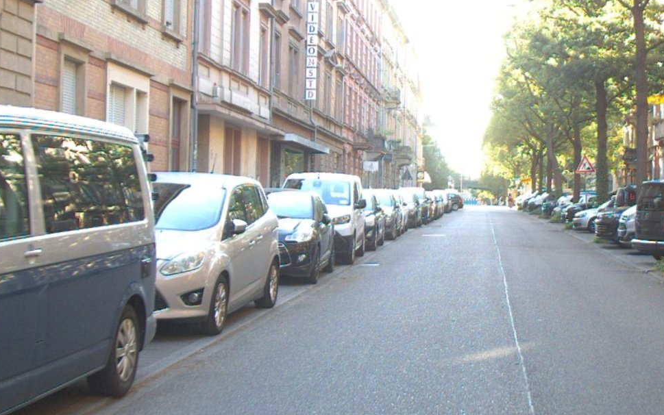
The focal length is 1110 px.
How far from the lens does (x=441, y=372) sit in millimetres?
9615

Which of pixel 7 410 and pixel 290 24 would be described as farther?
pixel 290 24

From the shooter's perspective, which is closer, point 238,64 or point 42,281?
point 42,281

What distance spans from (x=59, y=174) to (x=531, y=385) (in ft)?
13.6

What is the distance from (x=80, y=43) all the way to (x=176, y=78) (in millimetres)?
7398

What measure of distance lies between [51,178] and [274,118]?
35.8m

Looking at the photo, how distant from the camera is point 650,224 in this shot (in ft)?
80.1

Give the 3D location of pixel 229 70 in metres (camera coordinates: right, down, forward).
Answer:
(-3.14, -4.03, 34.34)

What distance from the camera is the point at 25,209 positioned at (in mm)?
6637

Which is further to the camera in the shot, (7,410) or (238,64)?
(238,64)

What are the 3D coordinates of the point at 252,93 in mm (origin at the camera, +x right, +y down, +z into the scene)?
(-2720, -3728, 38107)

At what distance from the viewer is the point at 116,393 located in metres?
8.10

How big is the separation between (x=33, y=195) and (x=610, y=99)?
42098 millimetres

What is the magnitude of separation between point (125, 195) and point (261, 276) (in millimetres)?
5520

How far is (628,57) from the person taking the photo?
131 feet

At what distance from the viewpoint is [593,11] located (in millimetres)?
44678

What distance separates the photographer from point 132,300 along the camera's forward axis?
8.15 metres

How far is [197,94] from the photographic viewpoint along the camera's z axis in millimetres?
30871

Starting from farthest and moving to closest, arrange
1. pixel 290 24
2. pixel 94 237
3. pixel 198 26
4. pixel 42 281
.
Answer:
pixel 290 24, pixel 198 26, pixel 94 237, pixel 42 281

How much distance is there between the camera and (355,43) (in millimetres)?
69248

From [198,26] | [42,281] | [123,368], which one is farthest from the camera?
[198,26]

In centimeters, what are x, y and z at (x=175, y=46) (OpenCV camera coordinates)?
(-405, -399, 2901)

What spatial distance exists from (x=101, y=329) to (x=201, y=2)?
24.8 metres
